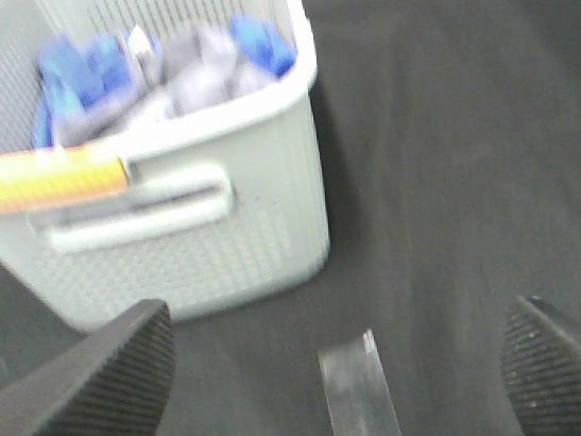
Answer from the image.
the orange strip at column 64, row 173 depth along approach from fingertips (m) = 0.17
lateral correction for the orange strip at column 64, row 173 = left
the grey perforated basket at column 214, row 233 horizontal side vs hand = left
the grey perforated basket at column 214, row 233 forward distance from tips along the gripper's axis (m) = 0.23
